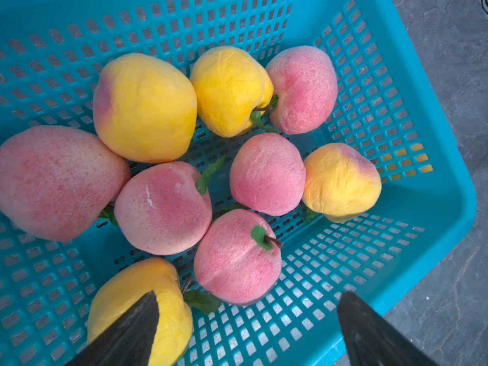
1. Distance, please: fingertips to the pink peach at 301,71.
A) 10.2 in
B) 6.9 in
B
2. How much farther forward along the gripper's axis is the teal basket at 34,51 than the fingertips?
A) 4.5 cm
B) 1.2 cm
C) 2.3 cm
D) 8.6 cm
D
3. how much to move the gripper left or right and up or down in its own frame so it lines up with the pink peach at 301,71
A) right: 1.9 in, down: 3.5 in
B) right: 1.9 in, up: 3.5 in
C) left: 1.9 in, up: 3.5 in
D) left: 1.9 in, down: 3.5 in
B
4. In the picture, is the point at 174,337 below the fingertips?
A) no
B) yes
B
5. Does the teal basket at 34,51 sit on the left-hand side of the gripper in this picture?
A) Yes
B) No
A
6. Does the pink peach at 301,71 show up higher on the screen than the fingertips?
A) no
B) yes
B
